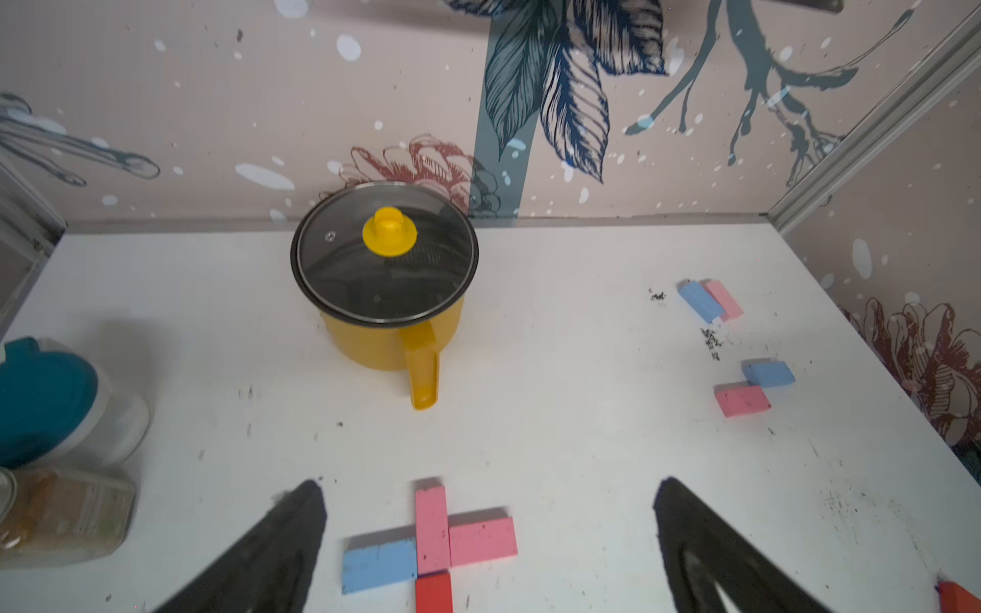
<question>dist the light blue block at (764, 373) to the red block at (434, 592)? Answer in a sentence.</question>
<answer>The 3D distance between the light blue block at (764, 373) and the red block at (434, 592) comes to 47.1 cm.</answer>
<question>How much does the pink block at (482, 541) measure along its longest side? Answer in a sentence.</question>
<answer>The object referred to as the pink block at (482, 541) is roughly 5.9 cm long.</answer>
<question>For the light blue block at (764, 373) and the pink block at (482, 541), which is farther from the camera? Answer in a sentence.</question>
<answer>From the camera's viewpoint, the farther of the light blue block at (764, 373) and the pink block at (482, 541) is the light blue block.</answer>
